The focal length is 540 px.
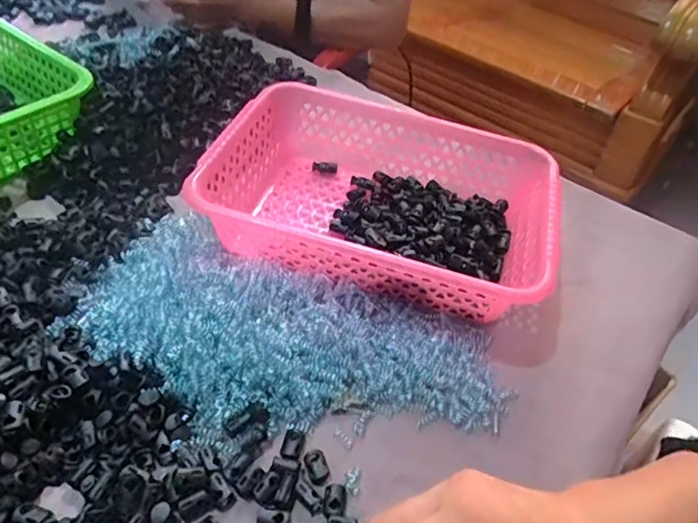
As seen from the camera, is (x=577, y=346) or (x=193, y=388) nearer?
(x=193, y=388)

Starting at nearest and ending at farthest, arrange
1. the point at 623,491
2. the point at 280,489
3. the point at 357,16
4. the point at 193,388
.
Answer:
the point at 623,491 → the point at 280,489 → the point at 193,388 → the point at 357,16

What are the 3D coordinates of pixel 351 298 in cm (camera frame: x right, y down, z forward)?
(0.2, 3.2, 46.4)

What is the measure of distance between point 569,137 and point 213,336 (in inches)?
47.04

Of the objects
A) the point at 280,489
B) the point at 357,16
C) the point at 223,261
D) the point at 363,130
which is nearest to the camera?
the point at 280,489

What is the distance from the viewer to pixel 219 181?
0.482 metres

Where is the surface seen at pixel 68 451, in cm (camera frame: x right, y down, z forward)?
(-18.7, 12.6, 36.1)

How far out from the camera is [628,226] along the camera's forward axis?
0.577 m

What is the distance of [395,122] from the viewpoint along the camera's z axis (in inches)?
22.06

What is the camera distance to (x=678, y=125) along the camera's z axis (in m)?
1.496

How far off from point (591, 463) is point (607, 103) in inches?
47.02

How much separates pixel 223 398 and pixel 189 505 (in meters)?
0.073

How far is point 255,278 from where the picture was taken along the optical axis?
44.1cm

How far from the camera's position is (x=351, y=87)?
765 mm

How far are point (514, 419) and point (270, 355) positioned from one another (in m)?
0.190

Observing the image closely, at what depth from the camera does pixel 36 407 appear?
35.7 cm

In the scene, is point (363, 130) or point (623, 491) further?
point (363, 130)

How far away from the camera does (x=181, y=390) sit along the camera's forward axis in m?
0.388

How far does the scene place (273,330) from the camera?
0.407m

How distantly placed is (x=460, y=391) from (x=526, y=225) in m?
0.180

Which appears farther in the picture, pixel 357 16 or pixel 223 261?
pixel 357 16

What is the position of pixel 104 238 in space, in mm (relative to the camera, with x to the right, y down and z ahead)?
(-224, -21, 497)
